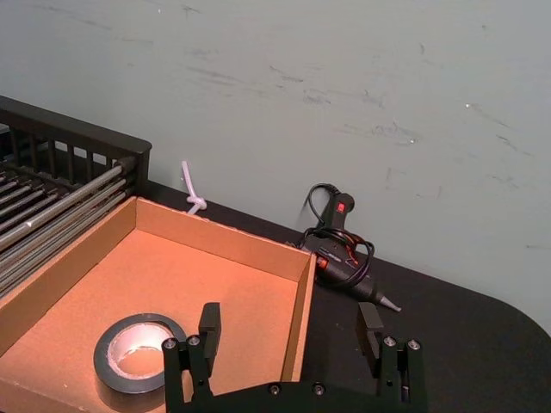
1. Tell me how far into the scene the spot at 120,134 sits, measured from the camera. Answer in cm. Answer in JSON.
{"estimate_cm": 35.6}
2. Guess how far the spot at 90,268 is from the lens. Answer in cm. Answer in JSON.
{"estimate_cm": 30.3}
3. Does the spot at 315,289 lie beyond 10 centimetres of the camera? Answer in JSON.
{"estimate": true}
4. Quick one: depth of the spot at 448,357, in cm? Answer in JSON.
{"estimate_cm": 31.9}
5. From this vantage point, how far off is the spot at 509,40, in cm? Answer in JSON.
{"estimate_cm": 31.0}
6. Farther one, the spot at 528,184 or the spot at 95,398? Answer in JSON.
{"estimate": "spot at 528,184"}
